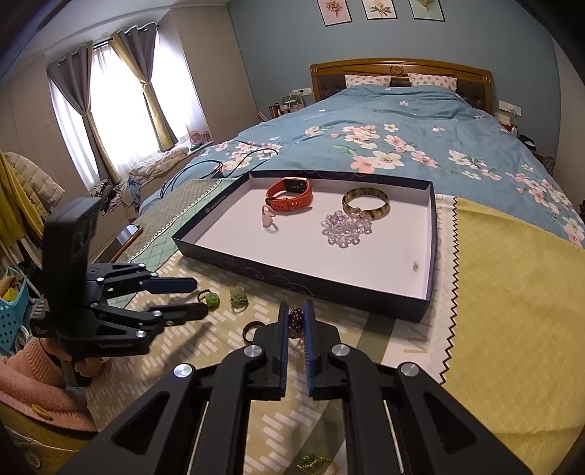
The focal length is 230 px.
Operator: Report the depth value at pixel (181, 110). Say it as you would aloud.
Robot: two hundred three centimetres
Operator: If you measured straight from pixel (327, 412) to pixel (181, 110) with a ruler, what would you get? Say it as you would aloud.
Robot: two hundred ninety-seven centimetres
Operator: Which is the more distant of pixel (437, 339) and pixel (229, 124)?
Robot: pixel (229, 124)
Operator: If I'm looking through this camera, how far away is pixel (327, 412)? Say it as you would aloud.
Robot: twelve centimetres
Operator: How far from the camera would you say pixel (353, 295) is? Say it as you would aloud.
Robot: seventeen centimetres
Operator: What depth would a depth sensor at the camera report for pixel (268, 68)? Say it as you would aloud.
Robot: two hundred one centimetres
Operator: Please tell me the depth of pixel (430, 346) as seen from the camera. Say it as you would aloud.
Robot: fourteen centimetres
